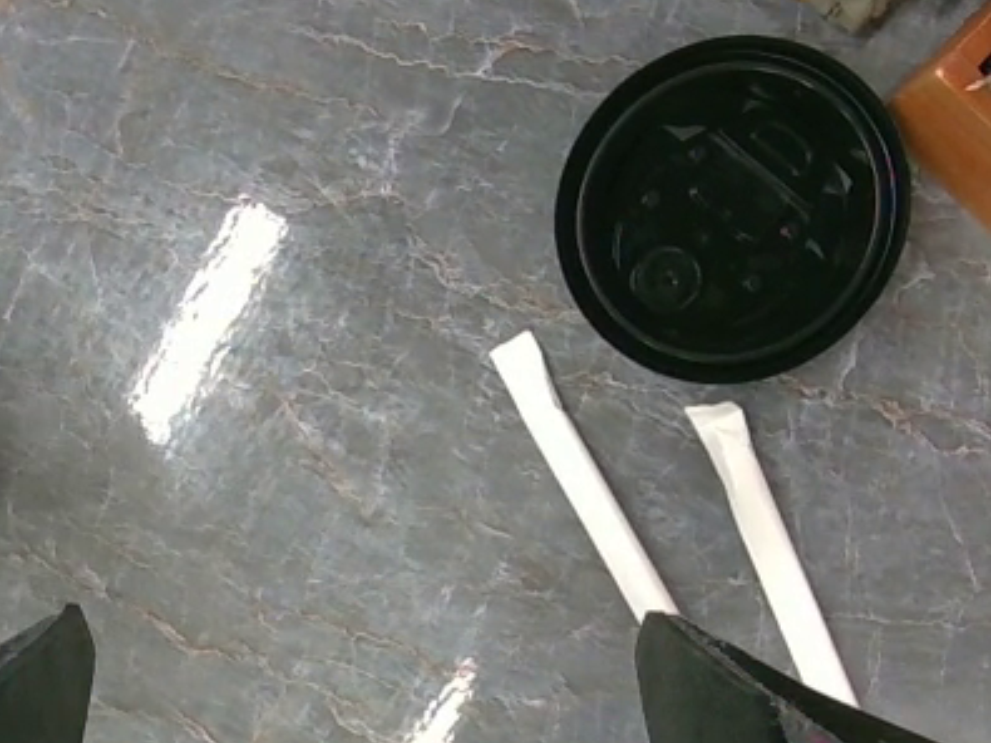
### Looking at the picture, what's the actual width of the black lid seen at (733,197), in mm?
90

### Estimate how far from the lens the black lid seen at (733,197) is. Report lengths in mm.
275

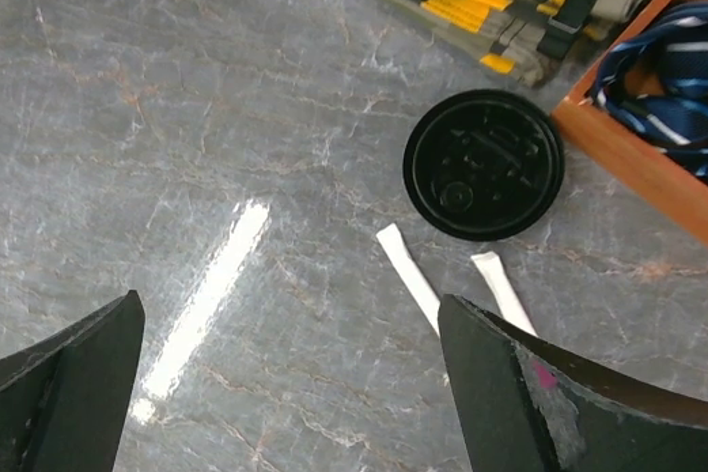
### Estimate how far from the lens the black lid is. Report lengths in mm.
326

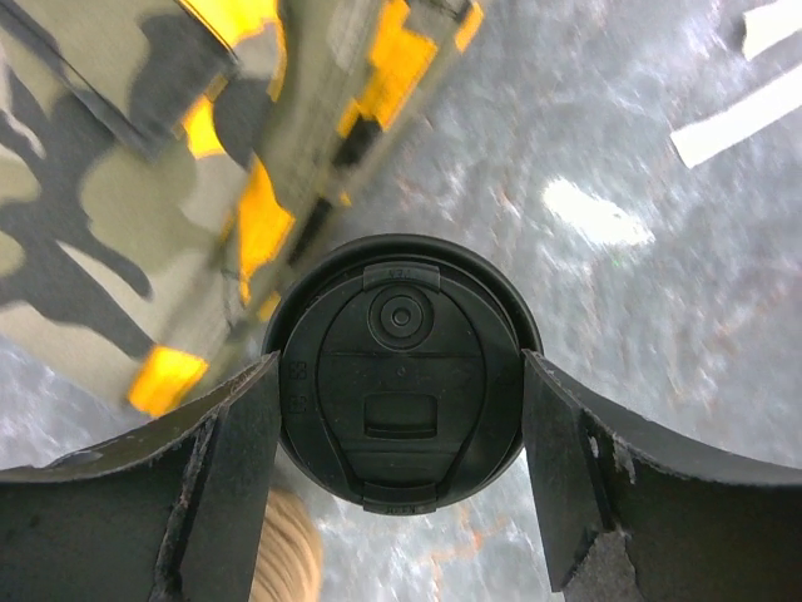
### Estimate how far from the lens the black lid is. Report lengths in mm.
138

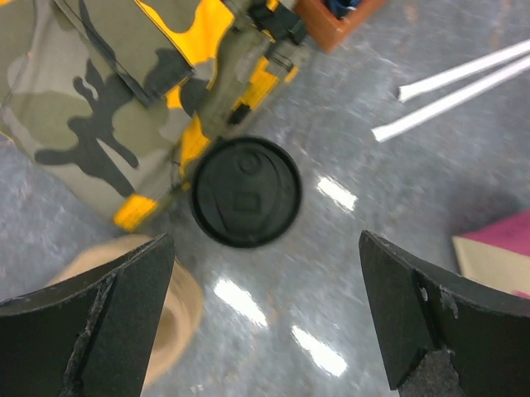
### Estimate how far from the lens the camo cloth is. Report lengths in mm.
295

